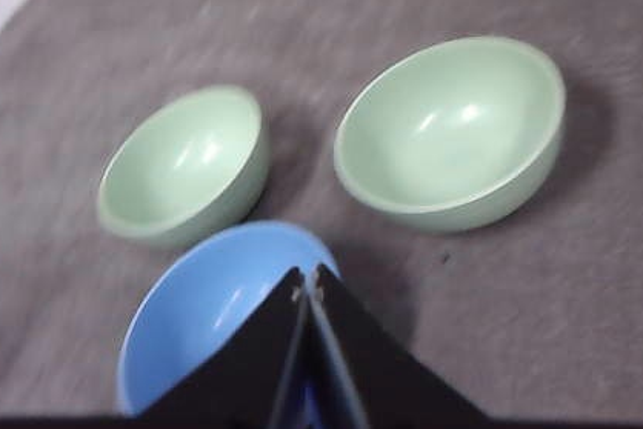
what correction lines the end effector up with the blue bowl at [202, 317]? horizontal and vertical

Jog 2.6 inches left and 7.0 inches down.

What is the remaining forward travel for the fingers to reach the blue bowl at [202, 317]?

About 9.7 inches along the axis.

